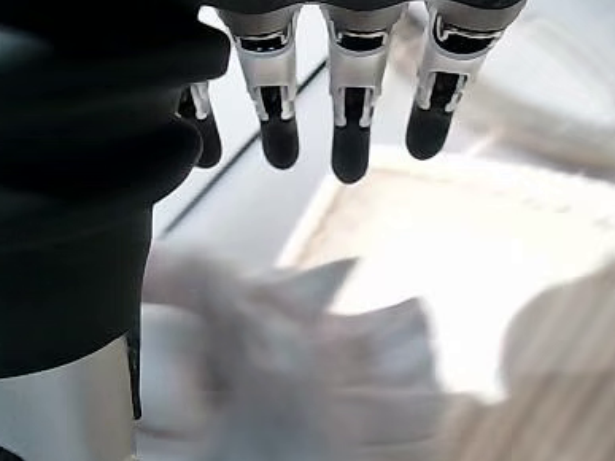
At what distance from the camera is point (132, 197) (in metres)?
0.06

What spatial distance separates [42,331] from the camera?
0.228 feet

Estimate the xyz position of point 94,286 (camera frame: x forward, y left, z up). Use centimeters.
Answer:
(7.1, 3.1, -0.8)

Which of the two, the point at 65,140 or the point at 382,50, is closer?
the point at 65,140

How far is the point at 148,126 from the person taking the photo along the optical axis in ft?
0.21

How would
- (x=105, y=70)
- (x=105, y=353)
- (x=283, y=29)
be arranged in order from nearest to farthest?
(x=105, y=70) → (x=105, y=353) → (x=283, y=29)

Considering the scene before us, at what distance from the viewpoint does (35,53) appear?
5.0cm

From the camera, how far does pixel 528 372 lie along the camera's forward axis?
28.7cm

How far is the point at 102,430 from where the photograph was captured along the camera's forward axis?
8.5 cm

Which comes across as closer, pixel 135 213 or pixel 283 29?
pixel 135 213

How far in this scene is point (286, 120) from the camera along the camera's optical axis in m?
0.19

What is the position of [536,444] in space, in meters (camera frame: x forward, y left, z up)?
(0.268, -0.124, -0.116)

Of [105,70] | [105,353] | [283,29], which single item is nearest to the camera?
[105,70]

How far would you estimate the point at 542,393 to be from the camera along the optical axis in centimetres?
27.9

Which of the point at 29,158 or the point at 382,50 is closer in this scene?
the point at 29,158

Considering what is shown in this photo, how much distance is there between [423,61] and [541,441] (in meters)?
0.22

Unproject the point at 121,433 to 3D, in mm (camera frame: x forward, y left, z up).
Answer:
(90, 35, -39)

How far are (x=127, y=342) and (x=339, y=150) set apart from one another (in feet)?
0.40

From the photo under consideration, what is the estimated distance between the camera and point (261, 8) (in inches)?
4.43

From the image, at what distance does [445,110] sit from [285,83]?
52 millimetres

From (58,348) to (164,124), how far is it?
3.7 centimetres

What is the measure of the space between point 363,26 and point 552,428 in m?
0.24
